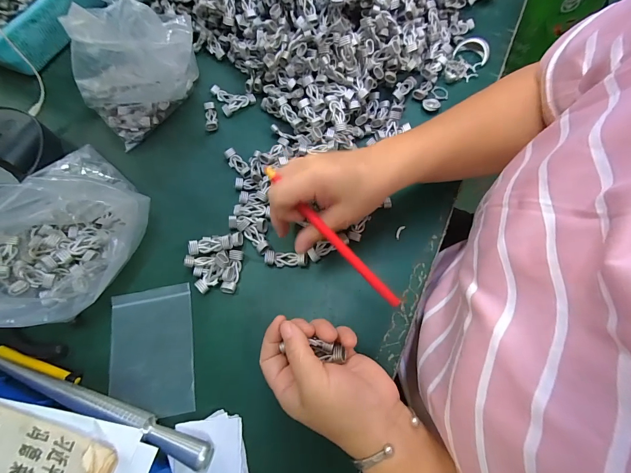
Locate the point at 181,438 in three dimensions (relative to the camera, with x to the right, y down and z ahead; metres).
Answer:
(-0.112, 0.169, 0.259)

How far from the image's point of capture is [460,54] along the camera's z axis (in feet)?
1.411

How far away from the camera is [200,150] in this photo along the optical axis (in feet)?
1.299

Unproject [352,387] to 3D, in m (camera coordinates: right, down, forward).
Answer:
(0.026, 0.106, 0.217)

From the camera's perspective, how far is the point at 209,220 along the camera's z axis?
0.355 meters

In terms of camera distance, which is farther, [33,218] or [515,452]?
[33,218]

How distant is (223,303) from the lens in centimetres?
32.4

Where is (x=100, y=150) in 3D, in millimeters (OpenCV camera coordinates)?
(-276, -111, 398)

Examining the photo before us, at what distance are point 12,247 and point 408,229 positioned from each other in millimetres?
408

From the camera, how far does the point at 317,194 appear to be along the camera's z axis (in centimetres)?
26.0

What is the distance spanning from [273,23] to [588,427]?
0.452m

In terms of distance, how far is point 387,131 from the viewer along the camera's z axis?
387 millimetres

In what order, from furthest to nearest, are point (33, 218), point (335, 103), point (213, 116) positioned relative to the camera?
point (213, 116) → point (335, 103) → point (33, 218)

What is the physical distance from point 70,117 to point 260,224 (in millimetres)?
332

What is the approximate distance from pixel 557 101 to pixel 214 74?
1.367ft

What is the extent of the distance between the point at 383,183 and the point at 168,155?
279 mm

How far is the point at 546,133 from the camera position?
230 millimetres

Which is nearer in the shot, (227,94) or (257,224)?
(257,224)

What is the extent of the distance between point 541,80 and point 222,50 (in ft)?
1.302

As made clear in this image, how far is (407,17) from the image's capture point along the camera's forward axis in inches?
14.24

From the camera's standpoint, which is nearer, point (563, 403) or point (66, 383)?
point (563, 403)

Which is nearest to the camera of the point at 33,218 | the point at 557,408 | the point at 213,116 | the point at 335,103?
the point at 557,408

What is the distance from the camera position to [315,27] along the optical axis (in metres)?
0.380
